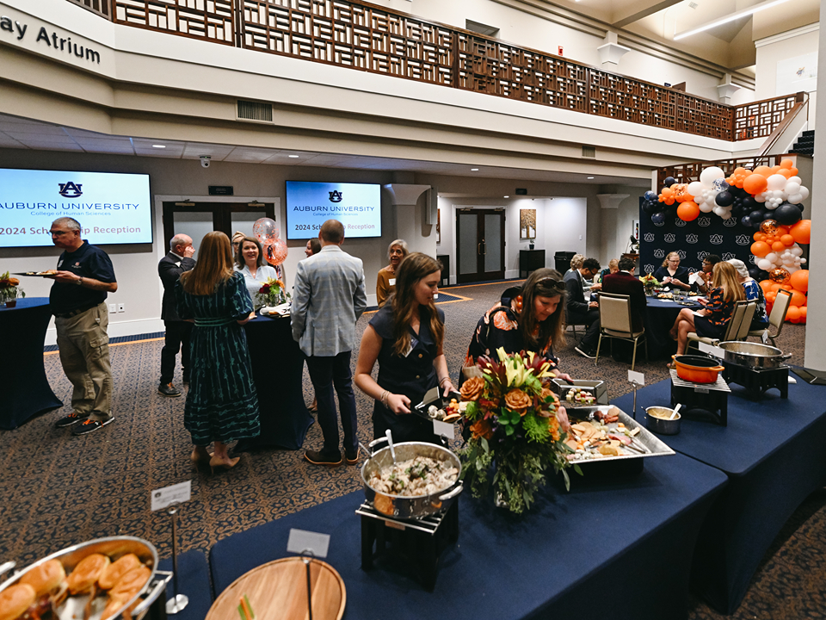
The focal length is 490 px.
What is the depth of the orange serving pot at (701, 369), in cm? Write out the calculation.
Endpoints: (673, 362), (723, 369)
Physical size ≈ 22.6 cm
Size in the image = √((723 - 673)² + (369 - 362)²) = 50 px
Depth = focal length × physical size / size in the image = 490 × 22.6 / 50 = 221.5 cm
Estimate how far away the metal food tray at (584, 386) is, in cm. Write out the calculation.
Endpoints: (551, 388), (606, 388)
Physical size ≈ 23.9 cm
Size in the image = 606 - 551 = 55 px
Depth = focal length × physical size / size in the image = 490 × 23.9 / 55 = 212.9 cm
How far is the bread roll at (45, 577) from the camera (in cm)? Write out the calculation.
Endpoints: (32, 587), (61, 563)
Physical size ≈ 6.8 cm
Size in the image = √((61 - 32)² + (587 - 563)²) = 38 px
Depth = focal length × physical size / size in the image = 490 × 6.8 / 38 = 87.7 cm
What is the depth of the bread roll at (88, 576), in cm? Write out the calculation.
Endpoints: (102, 553), (70, 594)
Physical size ≈ 9.6 cm
Size in the image = √((102 - 70)² + (594 - 553)²) = 52 px
Depth = focal length × physical size / size in the image = 490 × 9.6 / 52 = 90.5 cm
